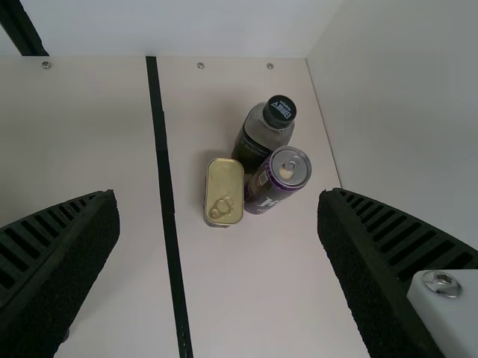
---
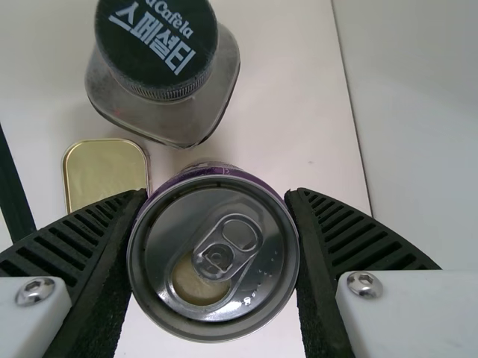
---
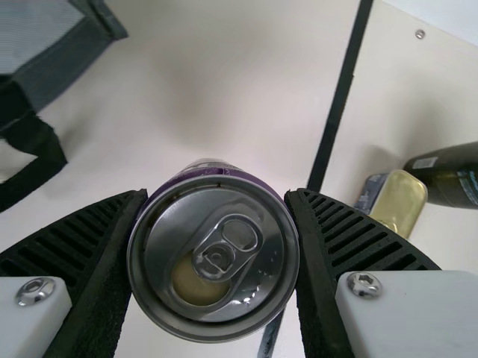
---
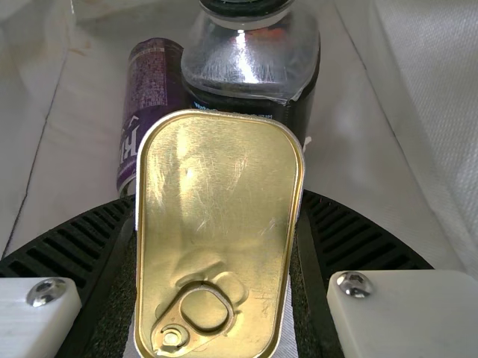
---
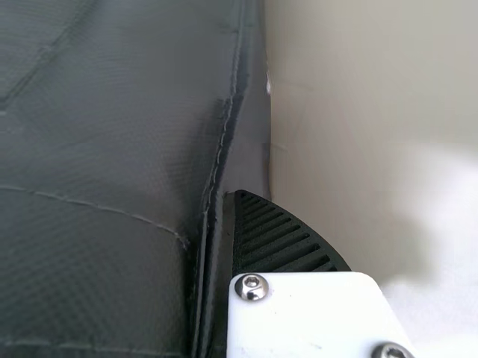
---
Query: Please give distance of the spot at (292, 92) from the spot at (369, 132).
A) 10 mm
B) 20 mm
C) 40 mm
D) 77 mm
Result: D
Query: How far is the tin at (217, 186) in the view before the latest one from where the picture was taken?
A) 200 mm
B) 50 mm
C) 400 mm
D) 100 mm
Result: D
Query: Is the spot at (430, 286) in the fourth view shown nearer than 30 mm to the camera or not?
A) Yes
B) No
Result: B
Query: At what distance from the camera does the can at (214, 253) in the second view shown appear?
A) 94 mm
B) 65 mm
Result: A
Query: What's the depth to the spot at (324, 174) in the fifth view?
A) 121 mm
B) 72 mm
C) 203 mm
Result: C
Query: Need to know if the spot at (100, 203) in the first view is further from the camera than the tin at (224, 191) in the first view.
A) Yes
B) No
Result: B
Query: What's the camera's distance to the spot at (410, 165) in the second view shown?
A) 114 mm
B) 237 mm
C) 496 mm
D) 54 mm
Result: B
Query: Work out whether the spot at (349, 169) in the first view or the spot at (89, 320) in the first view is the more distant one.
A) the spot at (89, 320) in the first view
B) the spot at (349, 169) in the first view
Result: B
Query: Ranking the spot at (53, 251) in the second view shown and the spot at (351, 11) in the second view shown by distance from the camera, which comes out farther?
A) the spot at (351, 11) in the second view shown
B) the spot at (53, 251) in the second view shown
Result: A
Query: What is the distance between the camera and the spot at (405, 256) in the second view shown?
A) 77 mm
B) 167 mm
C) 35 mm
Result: A
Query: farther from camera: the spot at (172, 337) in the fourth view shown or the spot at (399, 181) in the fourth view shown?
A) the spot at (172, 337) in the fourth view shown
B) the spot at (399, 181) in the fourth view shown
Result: B
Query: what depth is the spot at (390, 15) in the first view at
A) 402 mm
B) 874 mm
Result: A
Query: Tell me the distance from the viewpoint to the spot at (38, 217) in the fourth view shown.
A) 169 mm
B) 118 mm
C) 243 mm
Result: C
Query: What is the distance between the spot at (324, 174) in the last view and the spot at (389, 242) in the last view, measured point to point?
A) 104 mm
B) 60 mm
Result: B
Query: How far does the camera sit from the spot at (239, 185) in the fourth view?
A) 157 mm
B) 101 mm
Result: B
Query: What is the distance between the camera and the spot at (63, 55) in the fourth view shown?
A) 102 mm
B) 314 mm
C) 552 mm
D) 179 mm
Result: B
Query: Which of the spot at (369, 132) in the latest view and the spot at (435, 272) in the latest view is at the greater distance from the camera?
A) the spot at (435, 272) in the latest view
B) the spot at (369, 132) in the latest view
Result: B
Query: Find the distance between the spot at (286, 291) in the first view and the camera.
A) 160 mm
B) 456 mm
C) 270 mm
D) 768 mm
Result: B
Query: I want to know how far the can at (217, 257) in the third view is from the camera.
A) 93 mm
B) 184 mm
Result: A
